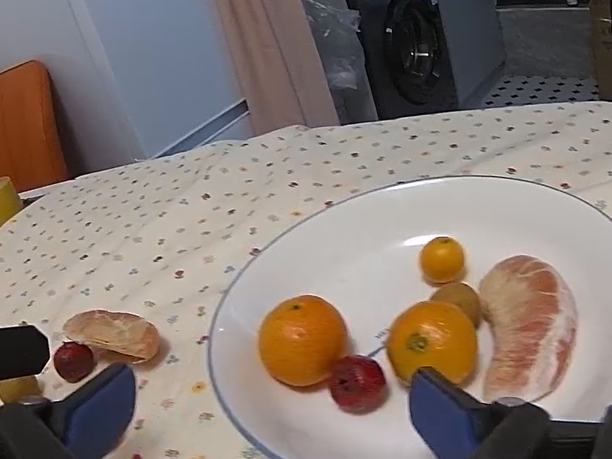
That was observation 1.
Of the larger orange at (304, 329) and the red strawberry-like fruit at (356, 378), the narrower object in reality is the red strawberry-like fruit.
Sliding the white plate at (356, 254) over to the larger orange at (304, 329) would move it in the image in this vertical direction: down.
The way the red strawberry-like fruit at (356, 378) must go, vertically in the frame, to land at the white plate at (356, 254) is up.
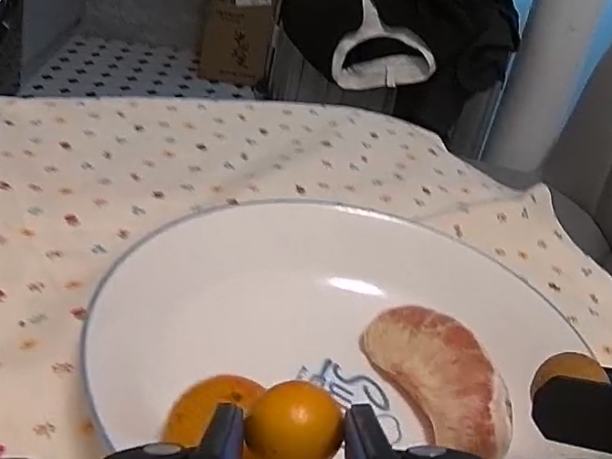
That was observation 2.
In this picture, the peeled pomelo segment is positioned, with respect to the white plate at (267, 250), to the right.
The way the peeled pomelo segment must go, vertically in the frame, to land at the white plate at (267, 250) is up.
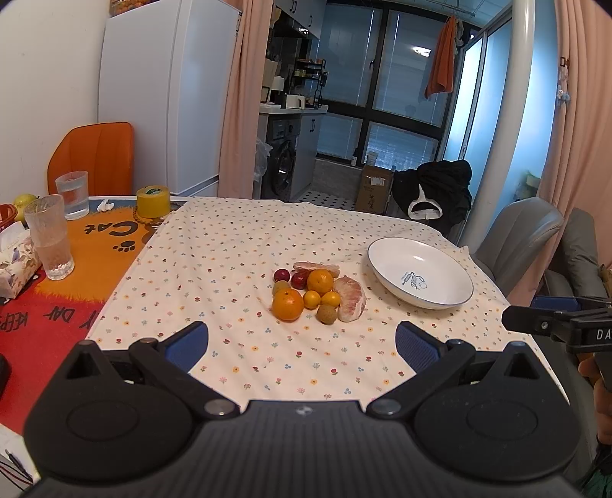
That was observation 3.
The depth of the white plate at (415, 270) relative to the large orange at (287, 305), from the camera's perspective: farther.
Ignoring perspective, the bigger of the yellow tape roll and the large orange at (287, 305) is the yellow tape roll.
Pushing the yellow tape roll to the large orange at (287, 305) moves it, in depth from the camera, closer
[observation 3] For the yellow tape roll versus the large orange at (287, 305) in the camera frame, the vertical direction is up.
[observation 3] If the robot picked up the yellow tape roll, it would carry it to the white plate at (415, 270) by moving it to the right in the frame.
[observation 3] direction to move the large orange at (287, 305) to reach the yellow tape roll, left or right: left
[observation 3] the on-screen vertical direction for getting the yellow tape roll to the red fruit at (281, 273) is down
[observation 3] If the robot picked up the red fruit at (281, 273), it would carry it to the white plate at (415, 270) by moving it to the right in the frame.
